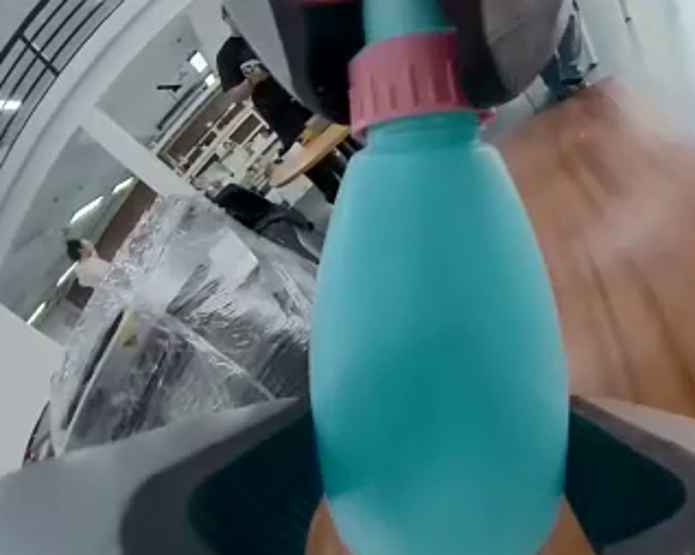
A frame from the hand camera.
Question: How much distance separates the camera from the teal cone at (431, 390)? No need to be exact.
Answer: It's roughly 6 cm from the lens.

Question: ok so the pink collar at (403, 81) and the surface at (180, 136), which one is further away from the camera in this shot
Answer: The surface at (180, 136) lies farther out.

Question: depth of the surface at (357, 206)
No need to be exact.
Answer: Estimated at 6 cm.

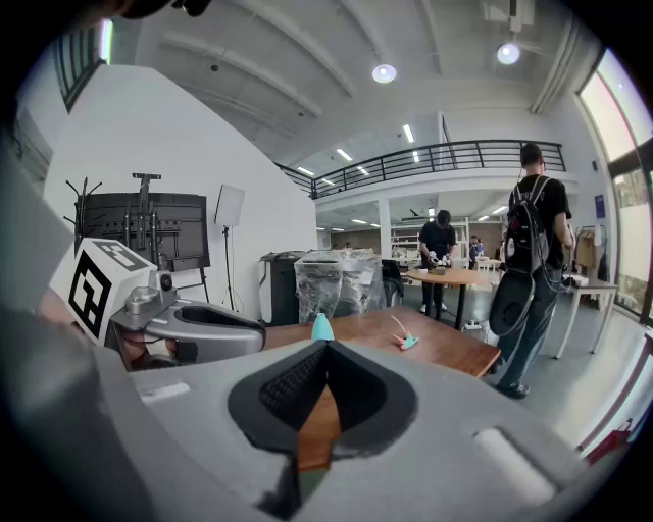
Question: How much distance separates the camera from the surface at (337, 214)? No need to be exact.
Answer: It's roughly 494 cm from the lens.

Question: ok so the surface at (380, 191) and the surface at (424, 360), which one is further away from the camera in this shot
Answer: The surface at (380, 191) lies farther out.

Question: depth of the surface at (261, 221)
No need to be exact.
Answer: Estimated at 186 cm.

